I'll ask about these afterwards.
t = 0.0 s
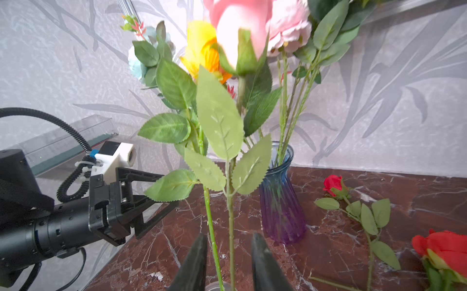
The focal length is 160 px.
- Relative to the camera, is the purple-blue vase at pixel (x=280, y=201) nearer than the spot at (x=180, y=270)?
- No.
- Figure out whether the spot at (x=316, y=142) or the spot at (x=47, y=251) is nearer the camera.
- The spot at (x=47, y=251).
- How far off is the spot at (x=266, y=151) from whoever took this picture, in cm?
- About 14.8cm.
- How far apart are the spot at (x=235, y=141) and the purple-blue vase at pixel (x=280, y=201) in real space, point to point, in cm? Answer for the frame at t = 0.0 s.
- About 26.9cm.
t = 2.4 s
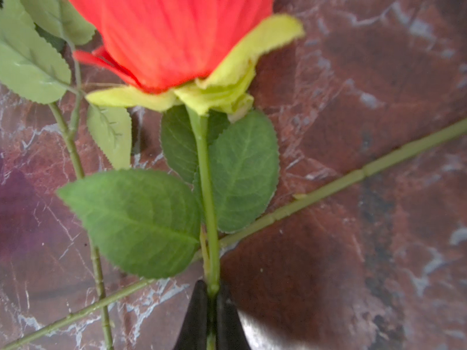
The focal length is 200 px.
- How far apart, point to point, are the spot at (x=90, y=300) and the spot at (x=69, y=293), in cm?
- About 2.1cm.
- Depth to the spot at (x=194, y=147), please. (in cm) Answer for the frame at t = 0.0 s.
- About 18.7cm.
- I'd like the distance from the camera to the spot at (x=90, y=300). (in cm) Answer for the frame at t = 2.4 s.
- About 11.8cm.
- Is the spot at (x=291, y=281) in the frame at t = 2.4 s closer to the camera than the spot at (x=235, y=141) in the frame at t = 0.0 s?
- Yes.
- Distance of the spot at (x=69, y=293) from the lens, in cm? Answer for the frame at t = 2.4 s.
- About 12.2cm.
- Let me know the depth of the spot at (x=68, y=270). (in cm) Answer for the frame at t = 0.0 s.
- About 52.9cm.
